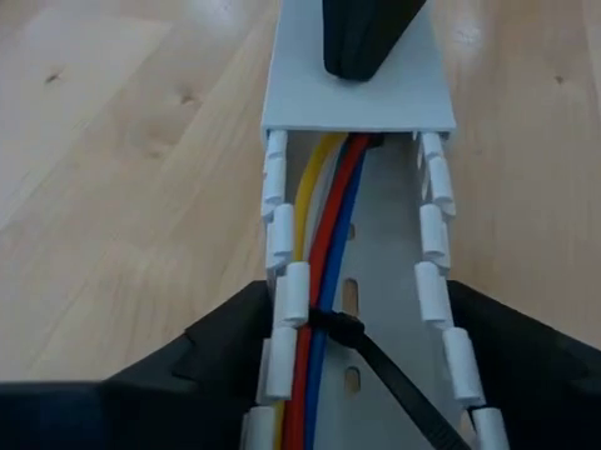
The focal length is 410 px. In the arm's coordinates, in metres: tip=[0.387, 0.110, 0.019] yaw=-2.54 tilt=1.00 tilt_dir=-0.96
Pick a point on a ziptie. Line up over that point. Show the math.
Ziptie: at (351, 338)
Going straight down, the gripper lands at: (359, 314)
Error right in the image: about -0.002 m
Error up in the image: about -0.007 m
Image right, in the arm's axes = (cos(yaw), sin(yaw)) = (cos(-2.54), sin(-2.54)) = (-0.824, -0.566)
Image up, in the arm's axes = (-sin(yaw), cos(yaw)) = (0.566, -0.824)
Move = error right * image right + error up * image up = -0.002 * (-0.824, -0.566) + (-0.007) * (0.566, -0.824) = (-0.002, 0.007) m
Goal = tip + move = (0.387, 0.110) + (-0.002, 0.007) = (0.385, 0.117) m
Length of the move = sqrt((-0.002)^2 + 0.007^2) = 0.007 m
Already lined up (within 0.02 m)? 0.007 < 0.02, so yes
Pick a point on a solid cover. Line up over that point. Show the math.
Solid cover: at (357, 93)
Going straight down, the gripper lands at: (359, 314)
Error right in the image: about 0.000 m
Error up in the image: about 0.044 m
Image right, in the arm's axes = (cos(yaw), sin(yaw)) = (cos(-2.54), sin(-2.54)) = (-0.824, -0.566)
Image up, in the arm's axes = (-sin(yaw), cos(yaw)) = (0.566, -0.824)
Move = error right * image right + error up * image up = 0.000 * (-0.824, -0.566) + 0.044 * (0.566, -0.824) = (0.025, -0.036) m
Goal = tip + move = (0.387, 0.110) + (0.025, -0.036) = (0.412, 0.074) m
Length of the move = sqrt(0.025^2 + (-0.036)^2) = 0.044 m
Already lined up (within 0.02 m)? 0.044 >= 0.02, so no
